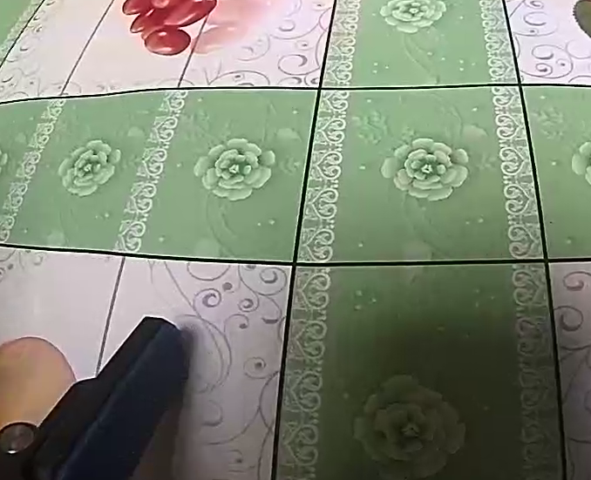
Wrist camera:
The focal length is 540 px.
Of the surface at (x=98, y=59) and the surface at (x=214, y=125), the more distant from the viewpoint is the surface at (x=98, y=59).
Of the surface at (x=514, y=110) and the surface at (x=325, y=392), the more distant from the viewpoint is the surface at (x=514, y=110).
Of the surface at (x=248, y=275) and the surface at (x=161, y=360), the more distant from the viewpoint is the surface at (x=248, y=275).
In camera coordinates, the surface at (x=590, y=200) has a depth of 4.9 in.
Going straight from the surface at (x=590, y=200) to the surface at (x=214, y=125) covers 4.3 in.
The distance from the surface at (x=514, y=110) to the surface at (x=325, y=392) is 3.7 in.
